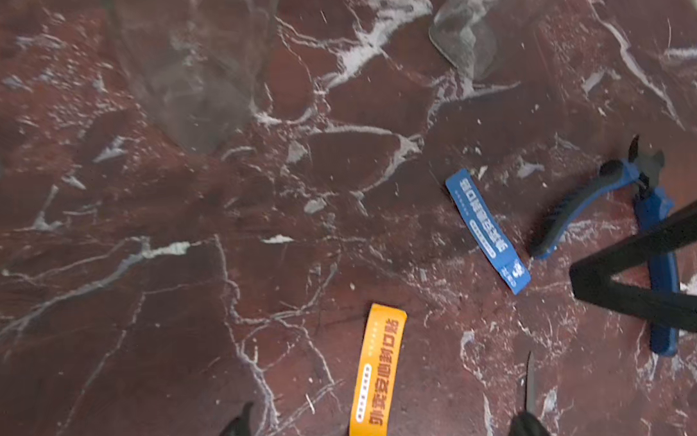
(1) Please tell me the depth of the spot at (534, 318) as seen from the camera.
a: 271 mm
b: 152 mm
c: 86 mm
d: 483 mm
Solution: a
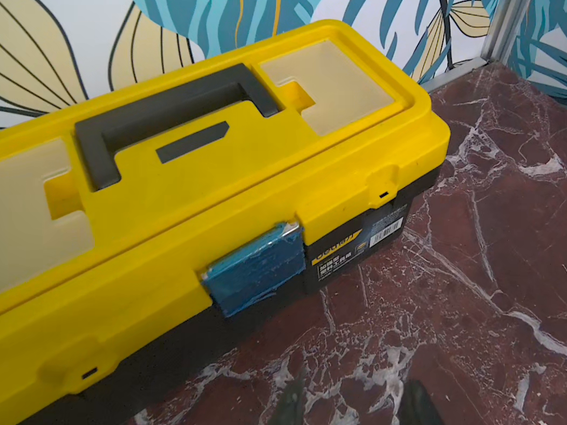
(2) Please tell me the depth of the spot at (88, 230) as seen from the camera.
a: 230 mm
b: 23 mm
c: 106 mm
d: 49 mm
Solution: a
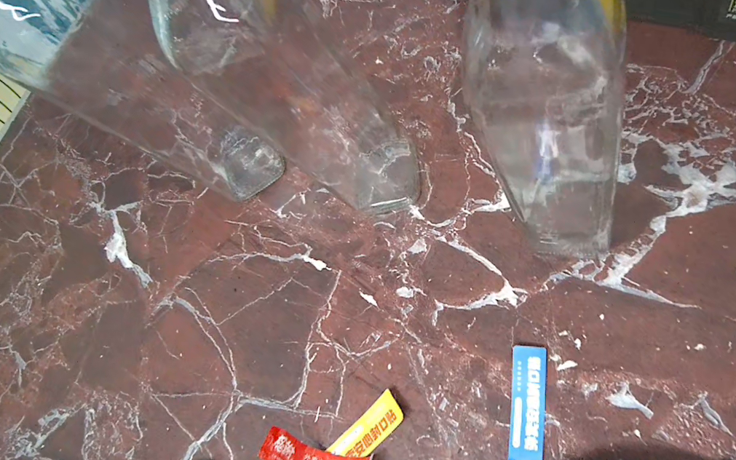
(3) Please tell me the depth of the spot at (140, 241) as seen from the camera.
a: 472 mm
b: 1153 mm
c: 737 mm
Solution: a
